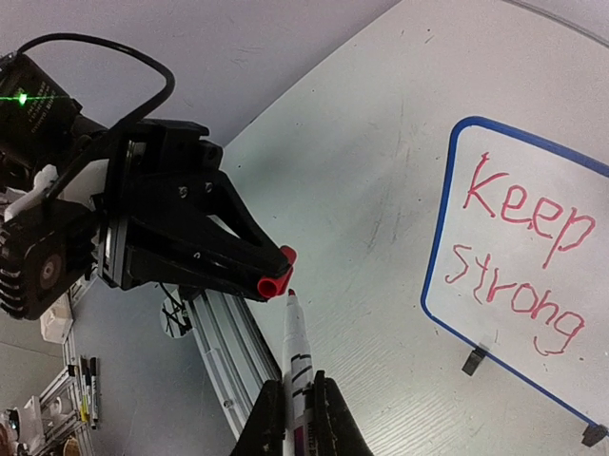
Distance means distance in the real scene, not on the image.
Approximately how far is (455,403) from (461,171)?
0.775ft

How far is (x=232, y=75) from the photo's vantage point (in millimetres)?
574

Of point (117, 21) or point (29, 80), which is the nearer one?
point (29, 80)

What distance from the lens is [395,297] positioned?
36.3 centimetres

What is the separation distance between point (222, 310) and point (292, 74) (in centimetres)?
48.3

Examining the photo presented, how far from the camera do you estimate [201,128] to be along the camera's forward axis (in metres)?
0.188

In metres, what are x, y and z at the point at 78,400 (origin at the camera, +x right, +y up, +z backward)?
(-0.506, -0.392, -0.575)

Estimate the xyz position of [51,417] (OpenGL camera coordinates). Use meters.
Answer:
(-0.660, -0.502, -0.614)

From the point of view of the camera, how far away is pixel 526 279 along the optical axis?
0.204 meters

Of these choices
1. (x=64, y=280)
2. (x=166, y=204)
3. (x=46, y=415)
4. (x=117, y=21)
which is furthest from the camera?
(x=46, y=415)

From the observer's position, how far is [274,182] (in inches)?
20.95

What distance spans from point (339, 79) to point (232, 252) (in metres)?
0.505

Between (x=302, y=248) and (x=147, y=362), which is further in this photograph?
(x=147, y=362)

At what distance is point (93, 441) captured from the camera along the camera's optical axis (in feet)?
1.722

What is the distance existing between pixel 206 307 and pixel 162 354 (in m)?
0.135

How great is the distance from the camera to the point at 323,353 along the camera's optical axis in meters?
0.380

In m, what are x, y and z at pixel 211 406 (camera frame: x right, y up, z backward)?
(-0.124, -0.255, -0.422)

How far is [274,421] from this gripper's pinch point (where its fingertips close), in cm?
2.6

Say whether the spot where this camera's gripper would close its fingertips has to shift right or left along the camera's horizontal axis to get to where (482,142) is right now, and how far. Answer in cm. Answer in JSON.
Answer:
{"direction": "right", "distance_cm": 12.1}

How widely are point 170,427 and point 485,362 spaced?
46.8 cm

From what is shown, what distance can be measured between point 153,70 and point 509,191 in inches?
22.18

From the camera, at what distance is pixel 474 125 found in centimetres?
18.8

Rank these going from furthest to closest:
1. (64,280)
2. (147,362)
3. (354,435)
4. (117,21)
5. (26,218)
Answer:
(147,362) > (117,21) > (64,280) > (26,218) > (354,435)

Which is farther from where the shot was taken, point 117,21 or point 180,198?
point 117,21

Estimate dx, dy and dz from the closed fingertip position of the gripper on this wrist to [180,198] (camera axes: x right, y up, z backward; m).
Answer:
(-0.060, 0.068, -0.061)

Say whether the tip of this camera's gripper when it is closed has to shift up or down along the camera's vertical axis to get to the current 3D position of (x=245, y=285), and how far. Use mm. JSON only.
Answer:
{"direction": "up", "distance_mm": 25}

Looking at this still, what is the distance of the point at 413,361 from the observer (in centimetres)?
32.4
